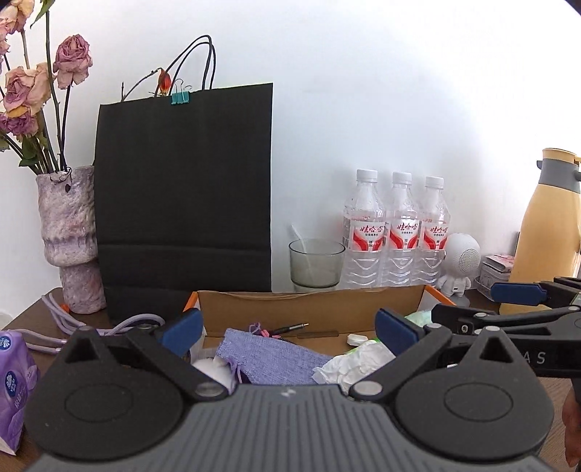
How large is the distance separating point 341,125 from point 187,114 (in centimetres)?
23.7

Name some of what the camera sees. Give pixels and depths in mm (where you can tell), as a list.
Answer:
- black paper bag [185, 196]: 311 mm
- cardboard box [312, 305]: 343 mm
- glass [316, 263]
- pen [291, 329]: 331 mm
- purple cloth pouch [269, 358]: 253 mm
- purple cable [63, 316]

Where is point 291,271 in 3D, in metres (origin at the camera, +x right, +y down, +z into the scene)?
(0.004, 0.043, 0.406)

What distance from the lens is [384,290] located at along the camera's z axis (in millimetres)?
353

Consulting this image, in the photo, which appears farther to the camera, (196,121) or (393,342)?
(196,121)

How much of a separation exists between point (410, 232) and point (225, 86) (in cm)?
37.3

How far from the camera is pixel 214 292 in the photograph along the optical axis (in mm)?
326

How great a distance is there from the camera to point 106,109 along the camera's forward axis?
276 millimetres

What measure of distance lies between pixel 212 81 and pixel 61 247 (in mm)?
343

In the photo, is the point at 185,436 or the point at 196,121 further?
the point at 196,121

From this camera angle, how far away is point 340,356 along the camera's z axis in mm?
262

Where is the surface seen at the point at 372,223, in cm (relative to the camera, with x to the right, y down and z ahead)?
(12.4, -3.0, 38.9)

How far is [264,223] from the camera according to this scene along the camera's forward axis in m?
0.317

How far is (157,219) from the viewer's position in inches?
12.47

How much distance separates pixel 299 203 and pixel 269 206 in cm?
13.0

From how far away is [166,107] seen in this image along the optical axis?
11.28 inches

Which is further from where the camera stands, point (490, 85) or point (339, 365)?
point (490, 85)

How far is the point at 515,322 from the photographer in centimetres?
10.5
